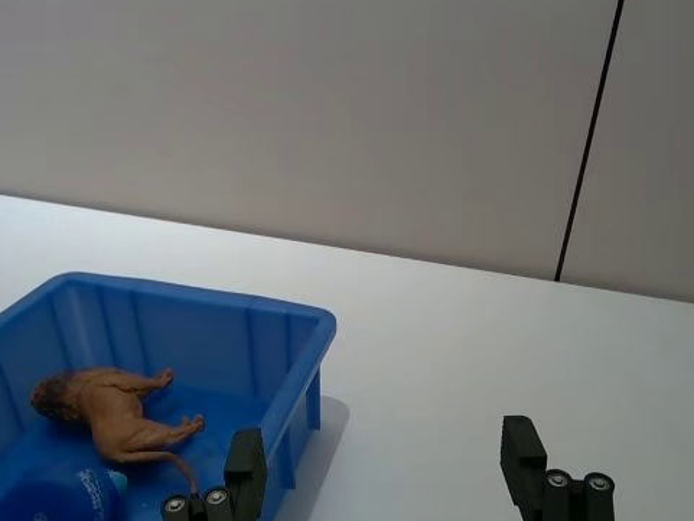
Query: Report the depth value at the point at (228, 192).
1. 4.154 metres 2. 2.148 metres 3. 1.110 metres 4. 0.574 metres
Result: 4.
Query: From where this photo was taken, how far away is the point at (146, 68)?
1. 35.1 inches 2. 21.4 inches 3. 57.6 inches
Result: 2.
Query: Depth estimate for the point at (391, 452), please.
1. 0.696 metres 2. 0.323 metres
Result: 2.
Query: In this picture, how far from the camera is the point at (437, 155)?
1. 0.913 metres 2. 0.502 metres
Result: 2.
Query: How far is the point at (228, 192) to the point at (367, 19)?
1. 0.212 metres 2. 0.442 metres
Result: 1.
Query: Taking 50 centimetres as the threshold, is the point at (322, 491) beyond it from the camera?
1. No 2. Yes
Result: 1.
